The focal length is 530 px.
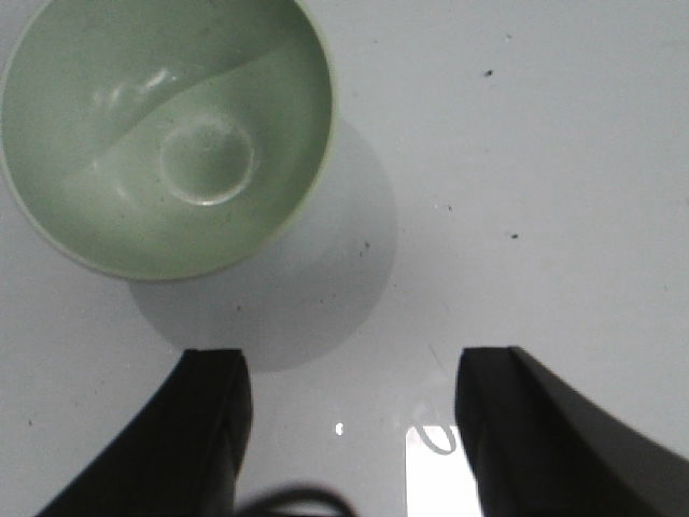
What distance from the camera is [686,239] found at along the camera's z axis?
25.4 centimetres

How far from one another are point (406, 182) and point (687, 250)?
5.35 inches

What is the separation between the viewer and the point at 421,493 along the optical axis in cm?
24.1

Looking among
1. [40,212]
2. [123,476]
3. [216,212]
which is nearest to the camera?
[123,476]

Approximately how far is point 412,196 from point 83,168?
15.8 centimetres

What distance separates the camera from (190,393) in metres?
0.096

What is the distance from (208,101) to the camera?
0.891ft

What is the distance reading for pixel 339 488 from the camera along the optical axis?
24.4cm

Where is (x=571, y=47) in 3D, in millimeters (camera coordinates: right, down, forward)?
(116, -100, 269)

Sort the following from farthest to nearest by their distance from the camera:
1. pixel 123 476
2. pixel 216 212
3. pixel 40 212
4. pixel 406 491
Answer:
1. pixel 216 212
2. pixel 406 491
3. pixel 40 212
4. pixel 123 476

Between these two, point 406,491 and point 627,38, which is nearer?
point 406,491

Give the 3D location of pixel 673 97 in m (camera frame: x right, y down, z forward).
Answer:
(0.164, -0.073, 0.264)

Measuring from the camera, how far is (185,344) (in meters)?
0.255

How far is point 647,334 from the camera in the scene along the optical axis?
0.248 m

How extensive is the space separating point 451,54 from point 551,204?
0.091m

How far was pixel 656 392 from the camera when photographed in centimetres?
24.4

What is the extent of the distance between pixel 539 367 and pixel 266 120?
0.200m

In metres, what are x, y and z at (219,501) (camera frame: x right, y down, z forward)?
(-0.020, 0.041, 0.086)

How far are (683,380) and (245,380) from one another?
0.735 ft

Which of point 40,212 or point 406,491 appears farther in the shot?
point 406,491

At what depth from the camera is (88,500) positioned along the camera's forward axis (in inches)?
2.89

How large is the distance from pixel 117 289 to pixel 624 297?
0.242 metres

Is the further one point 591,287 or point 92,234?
point 591,287
